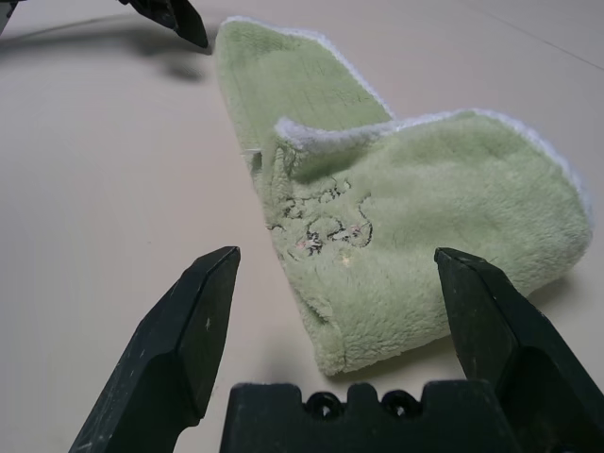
Q1. Which has the larger depth value, the spot at pixel (358, 132) or the spot at pixel (455, 311)?
A: the spot at pixel (455, 311) B: the spot at pixel (358, 132)
A1. B

Q2. Looking at this photo, is the faint embroidered motif near (321, 222) or the spot at pixel (529, 320) farther from where the picture was taken?
A: the spot at pixel (529, 320) B: the faint embroidered motif near (321, 222)
A2. B

Q3. Distance of the faint embroidered motif near (321, 222) relative to the spot at pixel (472, 142)?
A: 0.053 metres B: 0.078 metres
A3. A

Q4. I'd like to know the distance between the spot at pixel (358, 132) and the spot at pixel (406, 251).
A: 0.118 metres B: 0.075 metres C: 0.048 metres
A4. C

Q5. What's the spatial distance between the spot at pixel (529, 320) and the spot at pixel (310, 276)?
A: 0.103 metres B: 0.026 metres C: 0.052 metres
A5. C

Q6. Tell me how far into the scene the spot at pixel (472, 142) sits, measured from the camera.
A: 0.225 metres B: 0.115 metres
A6. B

